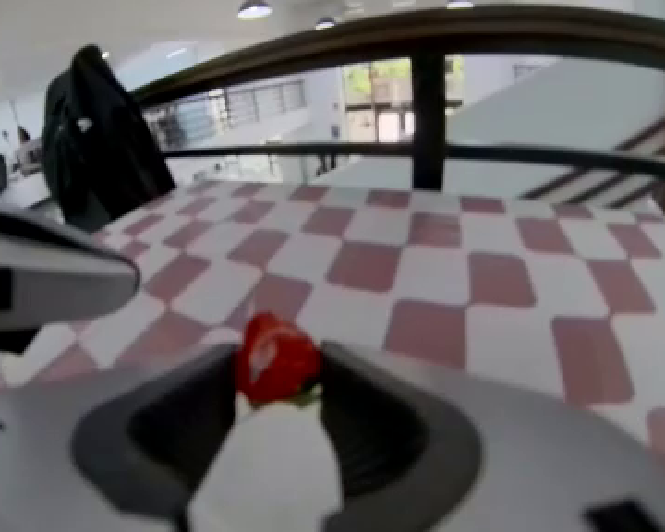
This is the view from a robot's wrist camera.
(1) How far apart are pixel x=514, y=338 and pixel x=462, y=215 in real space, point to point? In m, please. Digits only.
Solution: 0.203
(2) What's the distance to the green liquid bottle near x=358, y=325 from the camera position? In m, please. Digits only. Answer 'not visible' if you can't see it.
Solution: not visible
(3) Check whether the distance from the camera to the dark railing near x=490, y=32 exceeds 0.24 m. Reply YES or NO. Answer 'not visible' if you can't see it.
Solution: YES.
